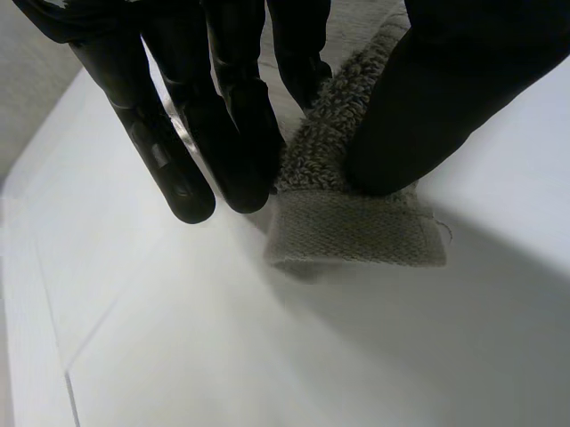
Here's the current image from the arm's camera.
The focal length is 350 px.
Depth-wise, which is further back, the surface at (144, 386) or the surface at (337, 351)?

surface at (144, 386)

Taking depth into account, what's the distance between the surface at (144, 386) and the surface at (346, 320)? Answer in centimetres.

15.7

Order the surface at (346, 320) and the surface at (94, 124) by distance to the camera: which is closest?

surface at (346, 320)

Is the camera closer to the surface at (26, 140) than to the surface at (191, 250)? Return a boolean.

false

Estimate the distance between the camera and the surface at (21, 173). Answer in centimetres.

60.6

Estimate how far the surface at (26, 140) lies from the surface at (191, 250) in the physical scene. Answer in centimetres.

59.4

